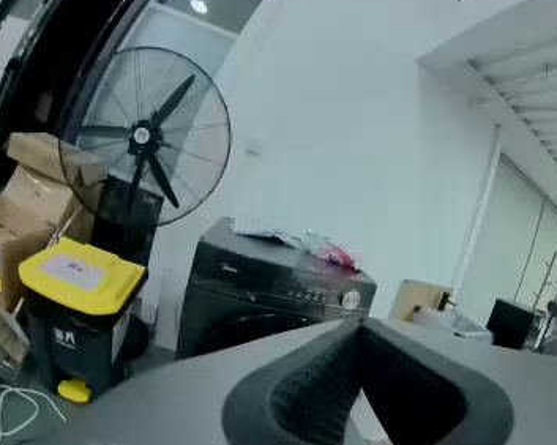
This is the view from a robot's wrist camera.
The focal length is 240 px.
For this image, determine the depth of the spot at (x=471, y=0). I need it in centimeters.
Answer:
Maybe 83.2cm.
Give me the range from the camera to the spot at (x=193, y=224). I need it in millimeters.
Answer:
I'd say 1361mm.
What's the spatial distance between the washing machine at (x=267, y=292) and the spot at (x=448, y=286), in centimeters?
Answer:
Around 185.8cm.
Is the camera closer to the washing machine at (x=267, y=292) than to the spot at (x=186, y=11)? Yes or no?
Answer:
yes
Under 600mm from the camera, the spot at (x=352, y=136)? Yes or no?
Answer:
no
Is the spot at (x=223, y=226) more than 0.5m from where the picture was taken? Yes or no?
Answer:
yes
